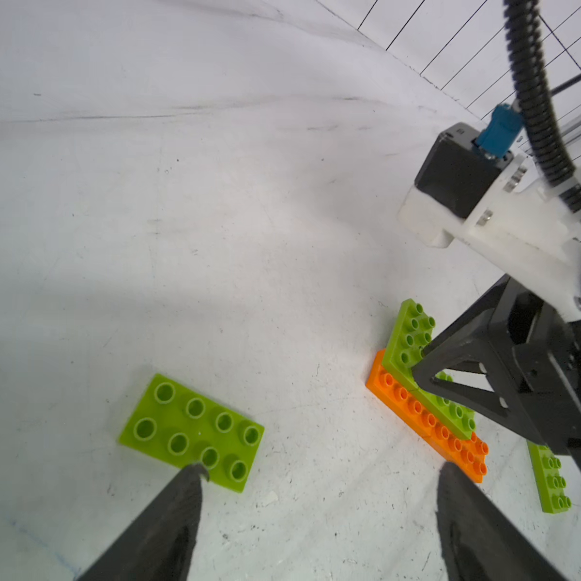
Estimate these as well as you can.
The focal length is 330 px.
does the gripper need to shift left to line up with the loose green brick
yes
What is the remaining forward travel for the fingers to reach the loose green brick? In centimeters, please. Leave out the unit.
4.8
